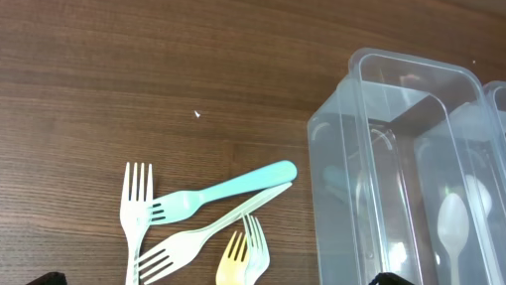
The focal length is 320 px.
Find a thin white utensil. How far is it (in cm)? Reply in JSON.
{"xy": [171, 254], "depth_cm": 26.9}
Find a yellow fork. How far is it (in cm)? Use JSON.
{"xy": [230, 272], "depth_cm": 27.5}
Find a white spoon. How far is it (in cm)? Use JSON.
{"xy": [453, 226], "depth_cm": 31.4}
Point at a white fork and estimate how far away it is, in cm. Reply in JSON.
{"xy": [134, 212], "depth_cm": 27.3}
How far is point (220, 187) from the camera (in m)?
0.296
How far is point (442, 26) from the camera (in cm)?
45.6
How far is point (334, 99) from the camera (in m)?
0.293
